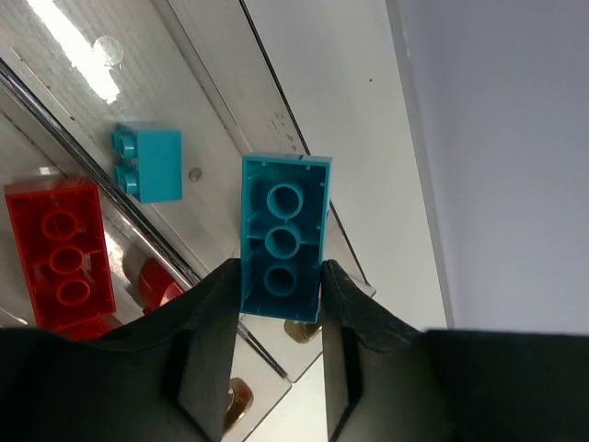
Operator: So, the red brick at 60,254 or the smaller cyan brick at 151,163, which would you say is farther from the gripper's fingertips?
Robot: The red brick.
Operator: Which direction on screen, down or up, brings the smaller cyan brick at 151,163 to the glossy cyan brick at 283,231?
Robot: Down.
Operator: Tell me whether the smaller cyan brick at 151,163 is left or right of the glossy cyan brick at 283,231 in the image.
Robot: Left.
